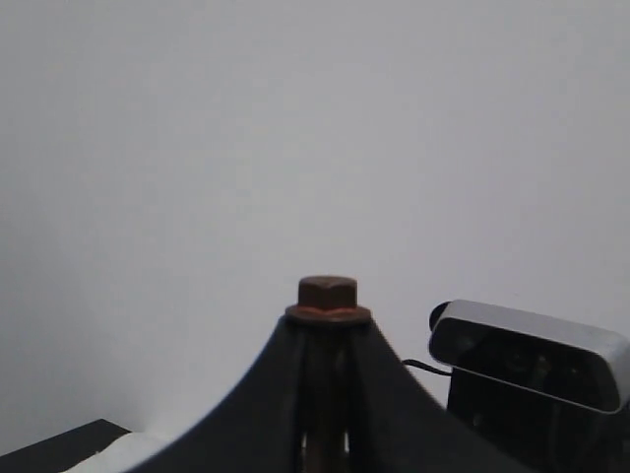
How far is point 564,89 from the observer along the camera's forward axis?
1.691 ft

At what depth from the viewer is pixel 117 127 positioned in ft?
2.350

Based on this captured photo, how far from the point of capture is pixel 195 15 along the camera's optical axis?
667 mm

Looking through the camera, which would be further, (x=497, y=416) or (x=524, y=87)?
(x=524, y=87)

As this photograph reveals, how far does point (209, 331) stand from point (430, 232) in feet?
1.112

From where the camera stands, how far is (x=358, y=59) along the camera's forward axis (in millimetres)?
594

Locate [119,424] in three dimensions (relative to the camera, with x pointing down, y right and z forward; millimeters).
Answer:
(317, -298, 745)

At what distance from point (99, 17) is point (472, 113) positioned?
548mm

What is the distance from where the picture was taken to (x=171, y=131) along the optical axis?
68.8 centimetres

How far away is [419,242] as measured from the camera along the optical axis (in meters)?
0.578

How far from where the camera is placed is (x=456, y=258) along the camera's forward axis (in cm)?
56.4

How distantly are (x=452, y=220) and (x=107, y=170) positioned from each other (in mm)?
498

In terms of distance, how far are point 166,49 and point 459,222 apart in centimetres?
46.1

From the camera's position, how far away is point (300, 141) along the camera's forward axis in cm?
62.7

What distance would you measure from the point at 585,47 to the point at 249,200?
1.396 feet

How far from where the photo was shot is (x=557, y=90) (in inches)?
20.39

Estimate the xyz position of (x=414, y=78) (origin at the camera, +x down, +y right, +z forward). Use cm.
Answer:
(-16.1, 11.6, 57.1)

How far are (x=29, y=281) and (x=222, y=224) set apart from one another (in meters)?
0.361

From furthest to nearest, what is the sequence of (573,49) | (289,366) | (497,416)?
(573,49), (497,416), (289,366)

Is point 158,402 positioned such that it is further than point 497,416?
Yes

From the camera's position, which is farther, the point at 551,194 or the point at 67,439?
the point at 67,439

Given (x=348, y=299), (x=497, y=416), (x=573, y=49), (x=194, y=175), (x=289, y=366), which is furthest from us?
(x=194, y=175)

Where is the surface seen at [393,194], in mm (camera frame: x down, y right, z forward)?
(-25, 93, 588)
